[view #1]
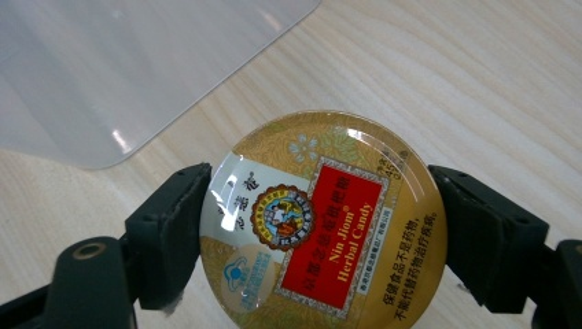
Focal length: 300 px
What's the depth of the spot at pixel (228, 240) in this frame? 7.4cm
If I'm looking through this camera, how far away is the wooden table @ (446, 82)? 15.3cm
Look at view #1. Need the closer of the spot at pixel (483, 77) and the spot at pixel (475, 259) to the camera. the spot at pixel (475, 259)
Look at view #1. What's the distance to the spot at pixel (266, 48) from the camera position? 16.1cm
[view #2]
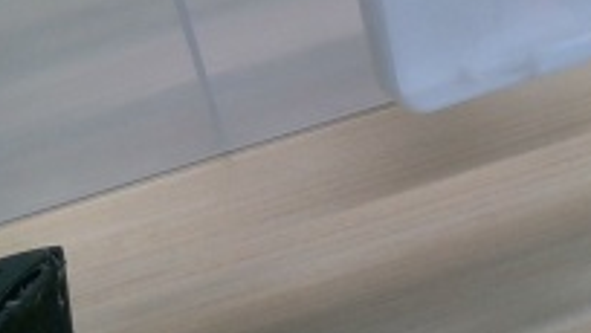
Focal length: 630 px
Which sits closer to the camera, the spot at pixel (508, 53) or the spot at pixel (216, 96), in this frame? the spot at pixel (508, 53)
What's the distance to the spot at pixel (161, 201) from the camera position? 16.6cm
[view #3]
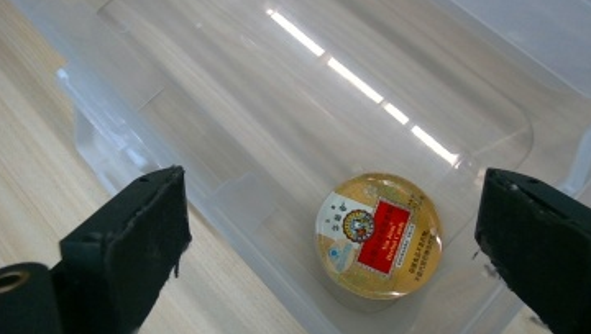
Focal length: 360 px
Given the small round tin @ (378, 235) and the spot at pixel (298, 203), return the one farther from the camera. the spot at pixel (298, 203)
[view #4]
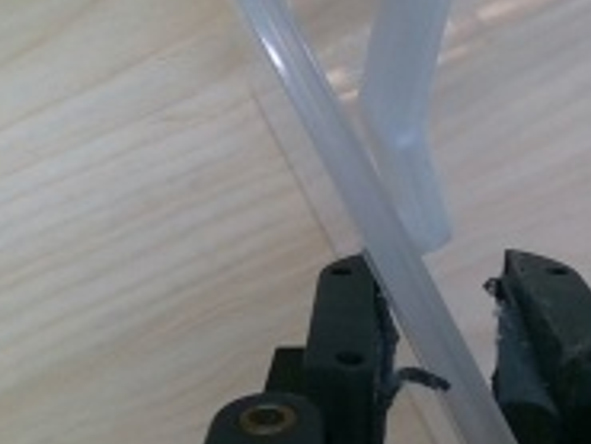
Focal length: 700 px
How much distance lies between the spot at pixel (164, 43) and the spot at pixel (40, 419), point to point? 10.2cm
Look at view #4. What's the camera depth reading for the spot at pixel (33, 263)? 18.3cm
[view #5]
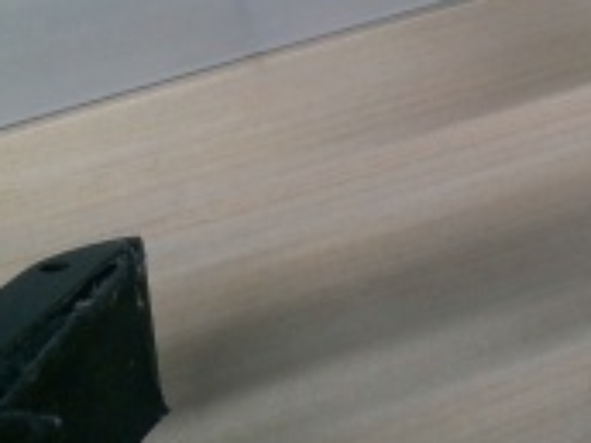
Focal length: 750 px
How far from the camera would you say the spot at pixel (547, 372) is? 11.5cm
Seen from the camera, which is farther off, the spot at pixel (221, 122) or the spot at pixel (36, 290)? the spot at pixel (221, 122)
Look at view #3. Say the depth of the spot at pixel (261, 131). 24.5cm
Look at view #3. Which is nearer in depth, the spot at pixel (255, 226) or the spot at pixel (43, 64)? the spot at pixel (255, 226)
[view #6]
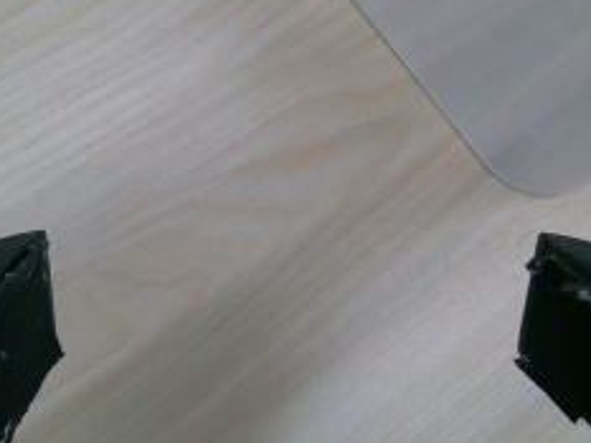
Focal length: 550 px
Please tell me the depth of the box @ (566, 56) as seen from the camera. 22.9cm
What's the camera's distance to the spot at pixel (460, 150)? 21.1cm
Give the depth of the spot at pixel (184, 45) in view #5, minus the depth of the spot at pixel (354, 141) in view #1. 7.5cm
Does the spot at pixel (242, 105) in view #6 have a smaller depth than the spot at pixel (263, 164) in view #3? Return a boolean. true
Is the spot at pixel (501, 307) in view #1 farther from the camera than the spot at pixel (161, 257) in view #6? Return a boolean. false
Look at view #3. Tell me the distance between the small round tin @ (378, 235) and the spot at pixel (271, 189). 7.7cm
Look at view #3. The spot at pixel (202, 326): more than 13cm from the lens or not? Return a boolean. true
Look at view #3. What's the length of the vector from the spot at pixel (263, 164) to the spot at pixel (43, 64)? 19.0cm
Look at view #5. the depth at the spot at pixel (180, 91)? 14.8cm
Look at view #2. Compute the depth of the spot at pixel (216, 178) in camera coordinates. 16.8cm
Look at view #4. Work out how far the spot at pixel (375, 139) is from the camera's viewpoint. 18.6cm
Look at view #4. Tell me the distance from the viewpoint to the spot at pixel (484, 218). 17.8cm
